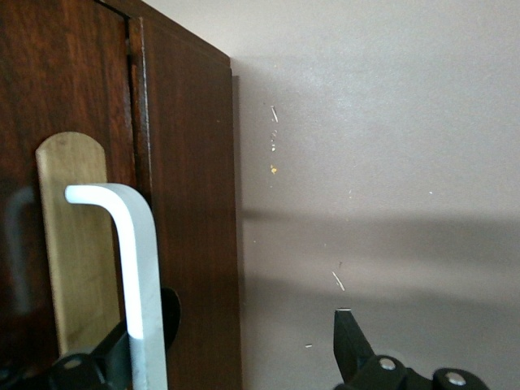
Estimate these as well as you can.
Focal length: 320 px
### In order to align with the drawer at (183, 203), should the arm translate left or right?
left

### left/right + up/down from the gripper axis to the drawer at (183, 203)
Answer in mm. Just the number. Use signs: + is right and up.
-38, 57

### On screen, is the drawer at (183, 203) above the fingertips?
yes

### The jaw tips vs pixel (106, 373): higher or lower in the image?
higher

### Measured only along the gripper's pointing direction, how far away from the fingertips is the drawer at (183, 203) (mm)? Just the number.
32

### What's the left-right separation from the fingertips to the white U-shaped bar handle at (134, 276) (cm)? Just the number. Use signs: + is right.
-3.7

